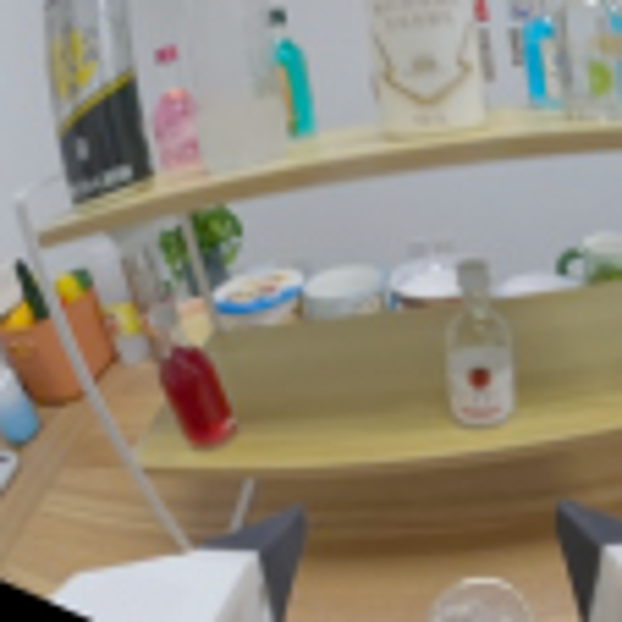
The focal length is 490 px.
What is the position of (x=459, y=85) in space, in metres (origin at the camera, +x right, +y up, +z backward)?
(0.063, 0.102, -0.191)

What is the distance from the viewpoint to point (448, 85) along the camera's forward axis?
0.625 feet

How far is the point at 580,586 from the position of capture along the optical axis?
9.3cm

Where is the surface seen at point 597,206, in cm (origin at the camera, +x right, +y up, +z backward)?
(126.8, 47.1, -185.0)

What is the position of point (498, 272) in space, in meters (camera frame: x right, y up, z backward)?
(0.856, 0.175, -2.096)

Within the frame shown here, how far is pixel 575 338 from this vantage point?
1.063ft

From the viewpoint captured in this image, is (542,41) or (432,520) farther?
(432,520)

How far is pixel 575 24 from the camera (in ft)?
0.555

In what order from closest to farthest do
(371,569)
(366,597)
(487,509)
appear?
1. (366,597)
2. (371,569)
3. (487,509)

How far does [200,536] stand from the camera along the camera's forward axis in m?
0.444

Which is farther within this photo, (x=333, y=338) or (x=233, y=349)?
(x=233, y=349)

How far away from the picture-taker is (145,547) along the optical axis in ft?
1.439

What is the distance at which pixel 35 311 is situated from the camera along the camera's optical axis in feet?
2.237

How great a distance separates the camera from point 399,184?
2005 mm

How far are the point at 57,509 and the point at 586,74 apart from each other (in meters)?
0.675

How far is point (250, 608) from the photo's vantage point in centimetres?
9.0

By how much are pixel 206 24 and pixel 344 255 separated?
202.0 cm

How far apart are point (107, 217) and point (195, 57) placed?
0.092m

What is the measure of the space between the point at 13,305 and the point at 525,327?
0.864 meters

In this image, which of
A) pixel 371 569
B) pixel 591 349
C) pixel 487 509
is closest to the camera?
pixel 591 349

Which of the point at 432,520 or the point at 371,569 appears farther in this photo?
the point at 432,520

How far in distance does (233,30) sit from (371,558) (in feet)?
1.312

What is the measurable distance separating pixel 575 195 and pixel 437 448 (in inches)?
79.16
